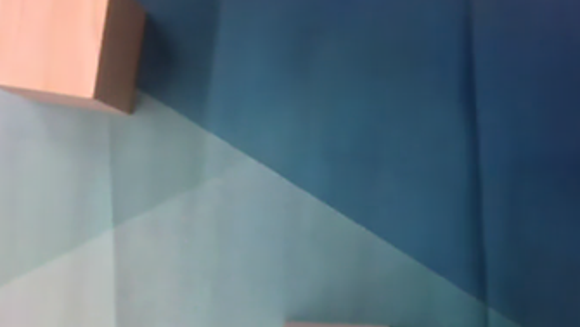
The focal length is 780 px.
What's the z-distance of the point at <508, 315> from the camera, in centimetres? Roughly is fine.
42 centimetres
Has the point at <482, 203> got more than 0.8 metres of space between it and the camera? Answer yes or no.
no
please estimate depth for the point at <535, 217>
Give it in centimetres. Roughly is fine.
43 centimetres
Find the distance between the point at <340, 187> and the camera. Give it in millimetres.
435 millimetres
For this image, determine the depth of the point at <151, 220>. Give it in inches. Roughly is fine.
17 inches
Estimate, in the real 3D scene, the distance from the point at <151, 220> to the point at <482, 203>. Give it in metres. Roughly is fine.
0.18 metres
